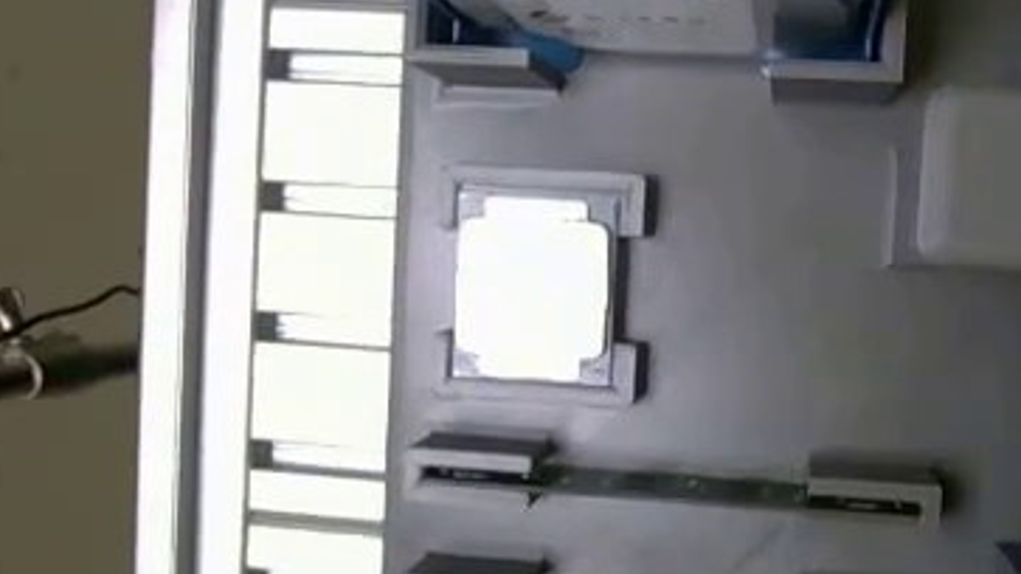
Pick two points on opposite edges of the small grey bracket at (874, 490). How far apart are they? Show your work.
Physical size ~ 3.5 cm
Edge pixels: (805, 485), (940, 495)
Size in the image = sqrt((940 - 805)**2 + (495 - 485)**2) = 135 px
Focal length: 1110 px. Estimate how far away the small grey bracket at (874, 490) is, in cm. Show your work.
Depth = focal length * physical size / size in the image = 1110 * 3.5 / 135 = 28.8 cm
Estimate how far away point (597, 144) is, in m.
0.314
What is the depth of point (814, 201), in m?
0.309
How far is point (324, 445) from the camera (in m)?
0.339
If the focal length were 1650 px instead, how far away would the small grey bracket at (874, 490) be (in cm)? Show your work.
Depth = focal length * physical size / size in the image = 1650 * 3.5 / 135 = 42.8 cm
